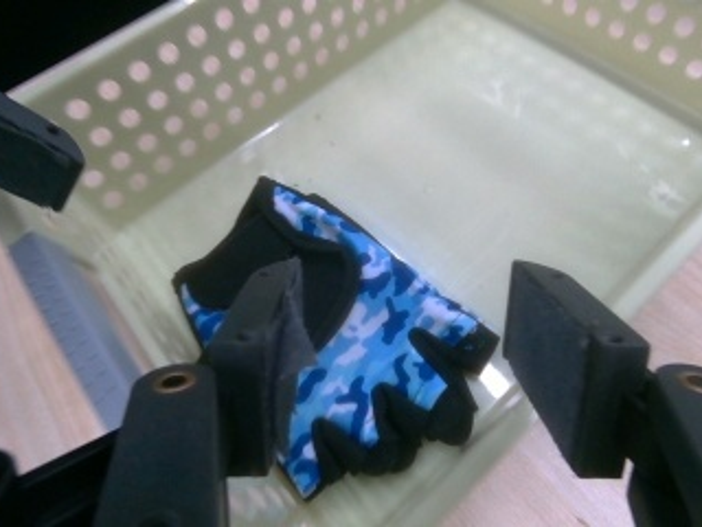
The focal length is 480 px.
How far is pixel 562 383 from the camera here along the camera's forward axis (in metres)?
0.079

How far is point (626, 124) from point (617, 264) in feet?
0.276

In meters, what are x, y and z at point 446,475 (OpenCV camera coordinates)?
(0.036, 0.080, 0.180)

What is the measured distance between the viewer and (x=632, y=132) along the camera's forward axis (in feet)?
0.793

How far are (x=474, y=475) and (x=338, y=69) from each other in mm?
227

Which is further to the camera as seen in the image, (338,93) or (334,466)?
(338,93)

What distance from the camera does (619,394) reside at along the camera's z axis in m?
0.072

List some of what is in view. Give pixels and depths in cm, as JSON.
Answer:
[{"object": "glove", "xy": [336, 330], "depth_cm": 18.3}]

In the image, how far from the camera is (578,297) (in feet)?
0.273

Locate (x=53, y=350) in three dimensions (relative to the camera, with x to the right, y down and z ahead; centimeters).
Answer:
(-13.8, 4.0, 22.4)

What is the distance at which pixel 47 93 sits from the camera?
189 millimetres

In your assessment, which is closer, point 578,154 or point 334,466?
point 334,466

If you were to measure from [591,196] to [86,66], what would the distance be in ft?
0.756

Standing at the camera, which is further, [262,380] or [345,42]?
[345,42]

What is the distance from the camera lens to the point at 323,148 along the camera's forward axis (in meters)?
0.262

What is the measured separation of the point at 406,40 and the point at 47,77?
0.195 meters

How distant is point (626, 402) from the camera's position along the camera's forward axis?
72 mm

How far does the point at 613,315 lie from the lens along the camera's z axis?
0.078 m
